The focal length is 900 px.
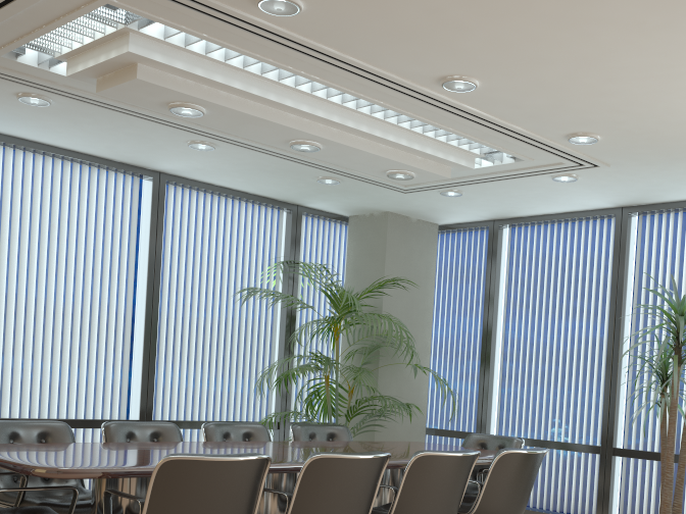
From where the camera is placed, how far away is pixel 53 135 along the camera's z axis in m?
7.48

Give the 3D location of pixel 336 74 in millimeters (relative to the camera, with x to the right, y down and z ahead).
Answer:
(-31, -1048, 5510)

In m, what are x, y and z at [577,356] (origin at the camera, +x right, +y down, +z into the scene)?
(2.31, 0.97, 8.73)

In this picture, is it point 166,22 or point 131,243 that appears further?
point 131,243

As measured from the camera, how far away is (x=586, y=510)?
8325mm

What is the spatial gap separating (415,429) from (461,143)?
12.9 feet

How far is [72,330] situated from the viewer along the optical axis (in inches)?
312

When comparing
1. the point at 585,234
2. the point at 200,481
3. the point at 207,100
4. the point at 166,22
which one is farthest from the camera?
the point at 585,234

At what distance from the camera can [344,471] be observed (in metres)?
4.89

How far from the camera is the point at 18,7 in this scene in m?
4.89

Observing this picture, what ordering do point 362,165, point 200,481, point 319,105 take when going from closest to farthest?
1. point 200,481
2. point 319,105
3. point 362,165

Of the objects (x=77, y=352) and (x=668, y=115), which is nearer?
(x=668, y=115)

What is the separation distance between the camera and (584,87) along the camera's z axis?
5.35 metres

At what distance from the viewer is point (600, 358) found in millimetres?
8536

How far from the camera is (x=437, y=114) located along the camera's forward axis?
6110 mm

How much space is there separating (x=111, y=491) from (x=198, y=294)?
4346 millimetres

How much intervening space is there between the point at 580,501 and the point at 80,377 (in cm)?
478

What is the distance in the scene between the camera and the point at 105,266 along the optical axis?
818 cm

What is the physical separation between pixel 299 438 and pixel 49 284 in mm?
2469

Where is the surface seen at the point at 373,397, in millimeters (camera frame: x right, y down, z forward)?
(276, 1296, 8278)

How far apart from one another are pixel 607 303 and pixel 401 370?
231 centimetres

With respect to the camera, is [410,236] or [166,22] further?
[410,236]

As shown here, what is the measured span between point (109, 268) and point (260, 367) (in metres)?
1.88
